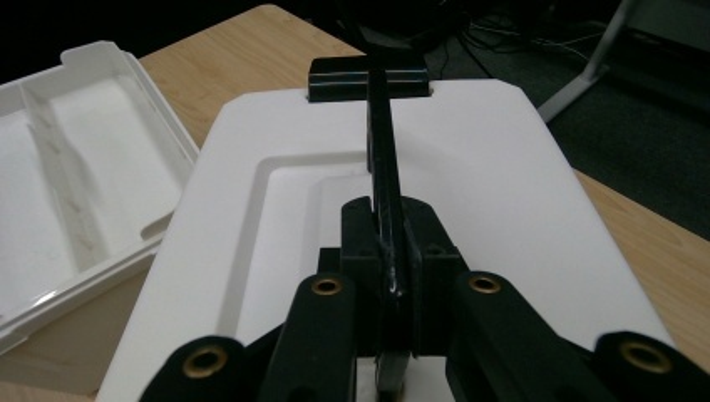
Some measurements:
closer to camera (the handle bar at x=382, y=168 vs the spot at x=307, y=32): handle bar at x=382, y=168
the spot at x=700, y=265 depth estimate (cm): 32.1
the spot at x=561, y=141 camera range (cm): 131.9
